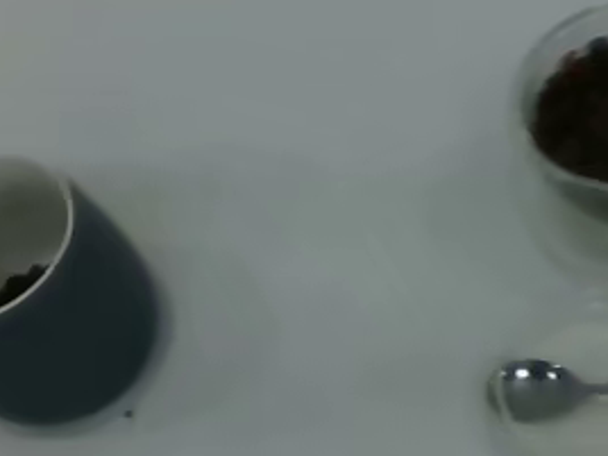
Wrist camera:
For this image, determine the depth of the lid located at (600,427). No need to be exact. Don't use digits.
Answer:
Five hundred eleven millimetres.
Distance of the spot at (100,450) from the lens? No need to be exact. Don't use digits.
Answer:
Five hundred fifty-nine millimetres.
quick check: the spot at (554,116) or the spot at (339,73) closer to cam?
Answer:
The spot at (554,116).
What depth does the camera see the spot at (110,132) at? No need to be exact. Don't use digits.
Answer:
Six hundred forty-eight millimetres.
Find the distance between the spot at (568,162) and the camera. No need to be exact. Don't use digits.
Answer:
Five hundred eleven millimetres.
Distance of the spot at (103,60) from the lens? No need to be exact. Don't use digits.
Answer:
Six hundred seventy-three millimetres.
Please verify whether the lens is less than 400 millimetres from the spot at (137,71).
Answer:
No.
